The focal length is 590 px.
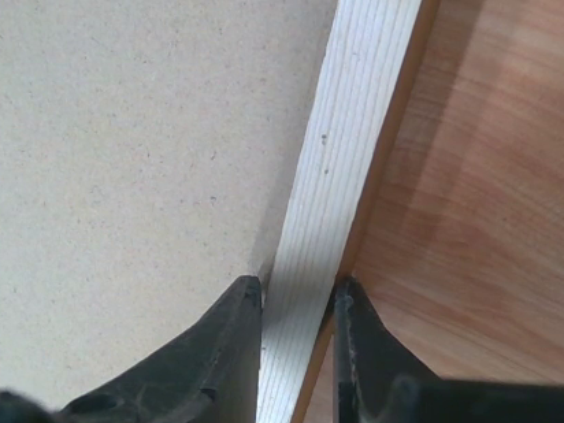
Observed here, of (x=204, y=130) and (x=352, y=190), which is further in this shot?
(x=204, y=130)

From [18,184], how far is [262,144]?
90mm

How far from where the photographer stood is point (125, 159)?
0.166 metres

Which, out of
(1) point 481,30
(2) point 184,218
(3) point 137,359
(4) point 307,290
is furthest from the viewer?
(3) point 137,359

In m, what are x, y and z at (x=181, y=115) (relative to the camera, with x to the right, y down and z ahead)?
(-0.026, -0.025, 0.153)

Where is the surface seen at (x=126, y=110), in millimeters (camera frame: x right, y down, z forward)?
(-41, -27, 159)

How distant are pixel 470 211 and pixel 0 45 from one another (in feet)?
0.447

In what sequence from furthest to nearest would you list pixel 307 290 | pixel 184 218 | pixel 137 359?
pixel 137 359, pixel 184 218, pixel 307 290

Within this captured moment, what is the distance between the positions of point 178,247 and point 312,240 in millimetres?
50

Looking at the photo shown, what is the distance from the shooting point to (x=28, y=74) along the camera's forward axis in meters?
0.169

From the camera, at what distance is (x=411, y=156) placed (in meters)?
0.133

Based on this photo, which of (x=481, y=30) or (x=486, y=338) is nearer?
(x=481, y=30)

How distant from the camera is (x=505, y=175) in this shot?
126 millimetres

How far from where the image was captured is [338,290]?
0.439ft

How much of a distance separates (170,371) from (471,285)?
0.267 ft

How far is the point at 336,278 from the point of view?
13.9cm

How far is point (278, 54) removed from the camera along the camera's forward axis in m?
0.136

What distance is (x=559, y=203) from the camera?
0.405ft

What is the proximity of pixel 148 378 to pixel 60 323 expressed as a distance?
136 mm

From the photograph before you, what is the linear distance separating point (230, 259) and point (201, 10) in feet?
0.215

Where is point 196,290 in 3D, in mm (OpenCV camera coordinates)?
(-25, 23, 174)

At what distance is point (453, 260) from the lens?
0.454 ft
